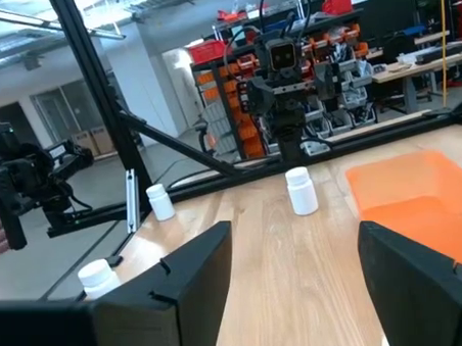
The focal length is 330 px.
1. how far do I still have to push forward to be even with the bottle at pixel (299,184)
37.5 cm
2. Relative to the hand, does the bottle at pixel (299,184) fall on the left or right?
Right
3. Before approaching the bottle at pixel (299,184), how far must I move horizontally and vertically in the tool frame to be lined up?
4.7 cm to the right, then 13.6 cm down
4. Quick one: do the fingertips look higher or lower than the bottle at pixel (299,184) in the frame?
Lower
